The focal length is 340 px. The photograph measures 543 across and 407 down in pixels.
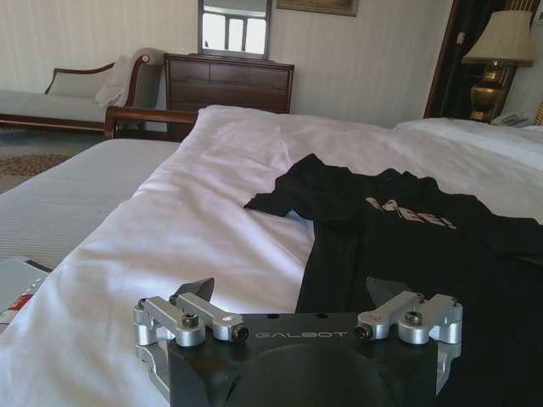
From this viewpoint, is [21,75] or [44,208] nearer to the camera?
[44,208]

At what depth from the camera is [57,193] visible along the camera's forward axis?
3.098 feet

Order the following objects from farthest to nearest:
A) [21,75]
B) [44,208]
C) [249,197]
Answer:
[21,75], [44,208], [249,197]

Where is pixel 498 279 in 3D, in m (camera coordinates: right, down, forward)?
(0.285, 0.090, 0.419)

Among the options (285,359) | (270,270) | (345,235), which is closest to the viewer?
(285,359)

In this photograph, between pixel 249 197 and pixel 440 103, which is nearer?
pixel 249 197

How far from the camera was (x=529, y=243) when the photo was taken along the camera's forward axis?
50.1cm

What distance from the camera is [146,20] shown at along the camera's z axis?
3.158 meters

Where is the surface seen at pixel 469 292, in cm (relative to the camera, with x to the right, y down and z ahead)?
(22.7, 9.7, 38.2)

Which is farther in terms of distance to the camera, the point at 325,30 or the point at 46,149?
the point at 325,30

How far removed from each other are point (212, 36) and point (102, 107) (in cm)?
124.8

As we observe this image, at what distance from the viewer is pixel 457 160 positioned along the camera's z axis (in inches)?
39.74

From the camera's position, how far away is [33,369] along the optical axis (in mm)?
240

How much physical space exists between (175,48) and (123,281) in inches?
136.11

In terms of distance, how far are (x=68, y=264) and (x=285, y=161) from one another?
53.1cm

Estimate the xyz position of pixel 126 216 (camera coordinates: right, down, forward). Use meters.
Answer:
(-0.204, 0.011, 0.467)

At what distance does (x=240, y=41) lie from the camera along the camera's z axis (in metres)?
3.264

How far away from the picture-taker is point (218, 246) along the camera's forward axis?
1.371 feet

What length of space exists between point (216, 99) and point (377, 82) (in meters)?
1.717

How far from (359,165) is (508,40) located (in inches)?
82.09

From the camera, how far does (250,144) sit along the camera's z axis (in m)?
0.960

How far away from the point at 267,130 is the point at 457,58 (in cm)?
311.9

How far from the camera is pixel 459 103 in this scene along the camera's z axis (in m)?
3.444
